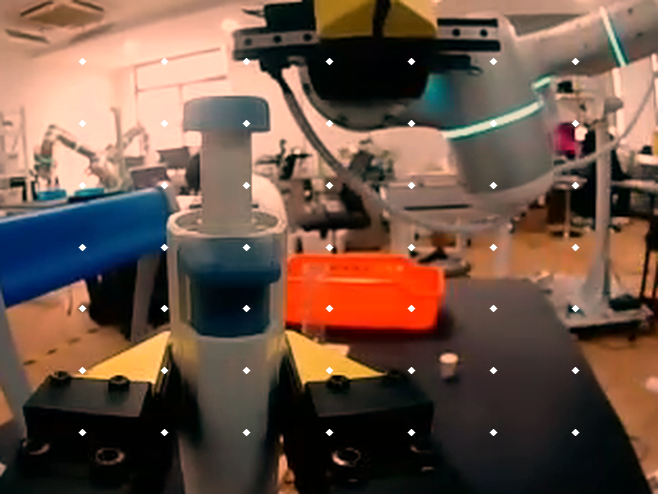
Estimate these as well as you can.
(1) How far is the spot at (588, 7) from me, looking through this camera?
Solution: 14.0 feet
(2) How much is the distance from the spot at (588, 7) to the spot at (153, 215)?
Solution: 19.3 feet
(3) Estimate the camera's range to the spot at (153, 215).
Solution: 1.5 feet
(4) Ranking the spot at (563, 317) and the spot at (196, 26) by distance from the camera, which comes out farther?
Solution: The spot at (196, 26)
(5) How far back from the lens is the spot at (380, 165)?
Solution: 14.4 feet
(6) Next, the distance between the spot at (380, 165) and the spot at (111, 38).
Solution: 11.1 feet
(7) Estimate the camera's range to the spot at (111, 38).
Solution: 13.8 feet
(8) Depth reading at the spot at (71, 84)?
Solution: 16.3 feet
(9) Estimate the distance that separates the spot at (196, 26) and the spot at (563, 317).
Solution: 14.7 feet
